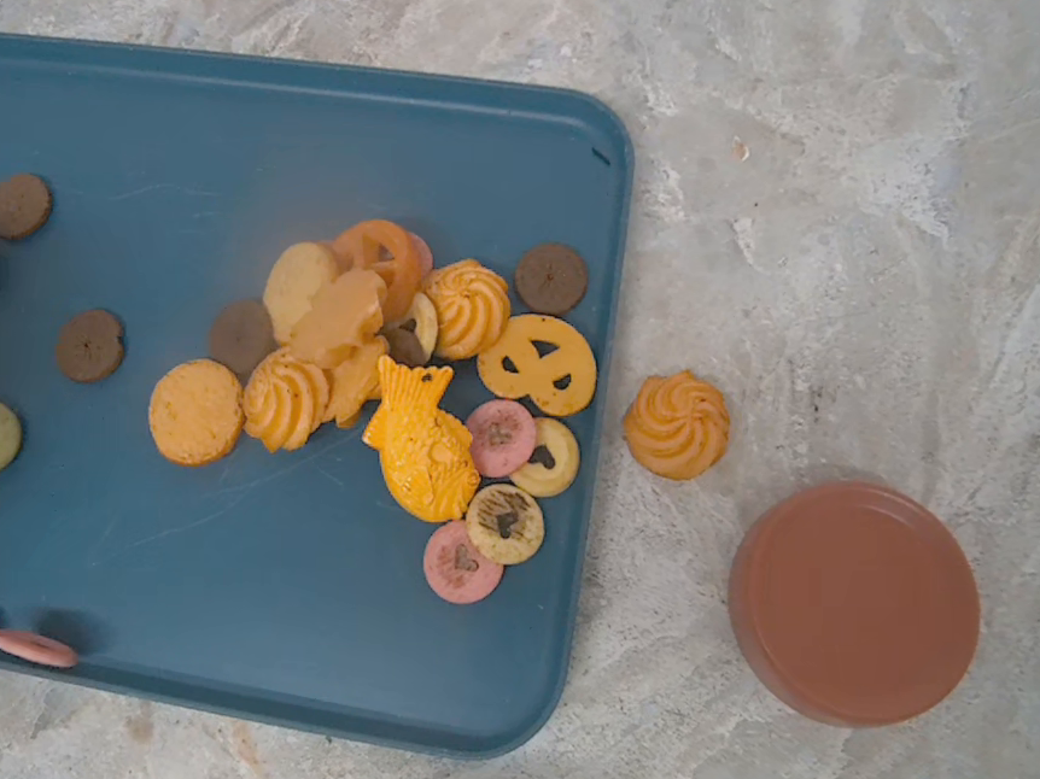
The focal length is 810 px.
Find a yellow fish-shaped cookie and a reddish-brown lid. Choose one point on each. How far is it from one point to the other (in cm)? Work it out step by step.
Yellow fish-shaped cookie: at (420, 441), depth ≈ 31.0 cm
Reddish-brown lid: at (854, 592), depth ≈ 29.3 cm
Gap across the image ≈ 16.6 cm
Depth gap = 31.0 - 29.3 = 1.7 cm
Straight-line distance = √(gap across the image² + depth gap²) = √(16.6² + 1.7²) = 16.7 cm
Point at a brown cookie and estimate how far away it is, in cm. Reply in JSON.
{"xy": [91, 351], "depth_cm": 35.5}
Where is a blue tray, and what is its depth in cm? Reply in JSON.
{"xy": [235, 592], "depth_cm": 32.6}
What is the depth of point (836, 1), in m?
0.379
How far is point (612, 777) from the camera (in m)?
0.300
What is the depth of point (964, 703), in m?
0.296
